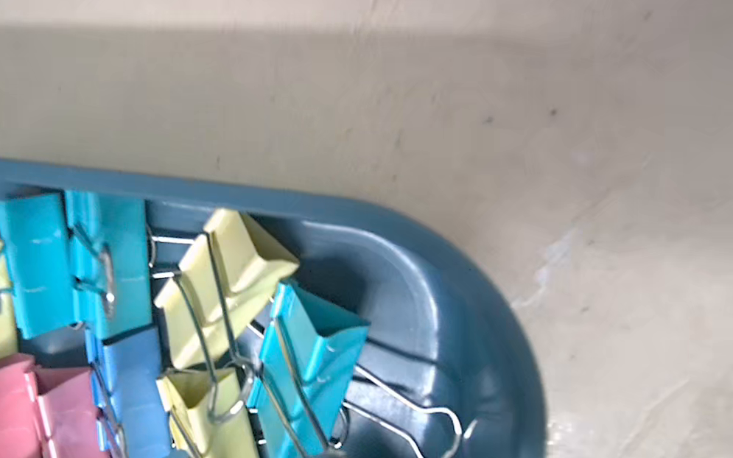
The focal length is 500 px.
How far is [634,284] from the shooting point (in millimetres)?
180

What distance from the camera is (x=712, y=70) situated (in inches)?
6.62

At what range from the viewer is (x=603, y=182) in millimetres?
175

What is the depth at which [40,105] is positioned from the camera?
181 mm

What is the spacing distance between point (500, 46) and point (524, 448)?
108 mm

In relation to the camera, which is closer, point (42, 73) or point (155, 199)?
point (155, 199)

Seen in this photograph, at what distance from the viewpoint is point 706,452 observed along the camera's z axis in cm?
18.7

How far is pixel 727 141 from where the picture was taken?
0.562 ft

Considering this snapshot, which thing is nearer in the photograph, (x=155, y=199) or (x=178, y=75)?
(x=155, y=199)

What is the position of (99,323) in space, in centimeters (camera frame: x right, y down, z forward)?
(-10.0, 3.3, 16.8)

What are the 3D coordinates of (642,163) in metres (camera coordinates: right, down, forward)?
(0.076, -0.018, 0.174)

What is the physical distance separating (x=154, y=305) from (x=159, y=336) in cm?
1.2

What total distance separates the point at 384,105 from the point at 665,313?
10.3cm

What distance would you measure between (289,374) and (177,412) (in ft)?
0.159

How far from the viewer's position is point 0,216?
16.1 cm

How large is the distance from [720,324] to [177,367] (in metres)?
0.173

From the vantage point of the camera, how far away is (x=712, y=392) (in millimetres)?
184

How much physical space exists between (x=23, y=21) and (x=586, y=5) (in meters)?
0.200

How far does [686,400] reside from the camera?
0.607 ft

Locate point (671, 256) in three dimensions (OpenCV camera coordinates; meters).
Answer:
(0.086, 0.008, 0.178)

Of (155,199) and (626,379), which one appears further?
(626,379)
